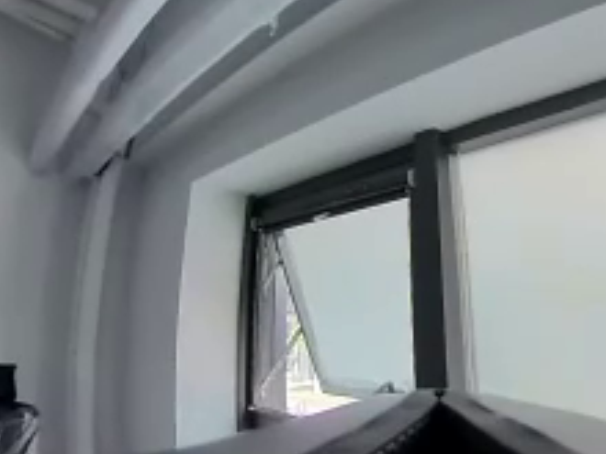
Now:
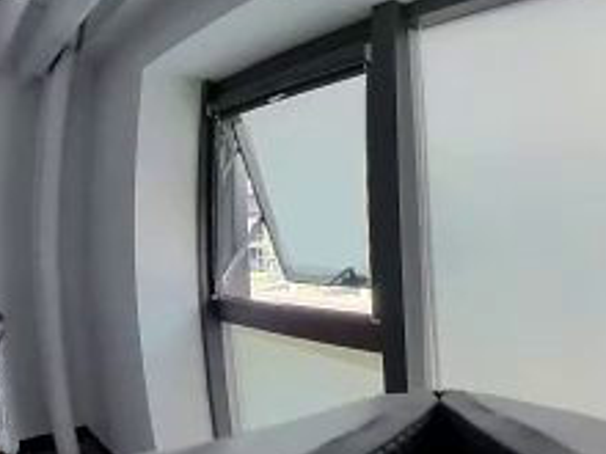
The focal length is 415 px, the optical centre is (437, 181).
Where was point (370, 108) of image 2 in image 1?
[413, 227]
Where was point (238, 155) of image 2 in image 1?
[280, 269]
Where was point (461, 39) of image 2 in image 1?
[499, 162]
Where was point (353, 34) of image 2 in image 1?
[396, 158]
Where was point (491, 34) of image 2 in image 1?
[528, 158]
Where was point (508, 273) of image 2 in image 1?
[554, 391]
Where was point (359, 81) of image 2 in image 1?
[401, 203]
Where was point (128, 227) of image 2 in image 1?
[170, 333]
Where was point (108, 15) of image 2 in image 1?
[160, 129]
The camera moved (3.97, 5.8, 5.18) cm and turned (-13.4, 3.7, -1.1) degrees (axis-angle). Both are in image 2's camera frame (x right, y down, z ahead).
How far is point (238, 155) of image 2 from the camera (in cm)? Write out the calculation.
Same point in image 1: (280, 269)
Lens distortion: too large to triangulate
Estimated depth ≈ 150.7 cm
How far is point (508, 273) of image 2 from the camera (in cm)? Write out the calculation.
Same point in image 1: (554, 391)
Lens distortion: too large to triangulate
Estimated depth ≈ 94.5 cm
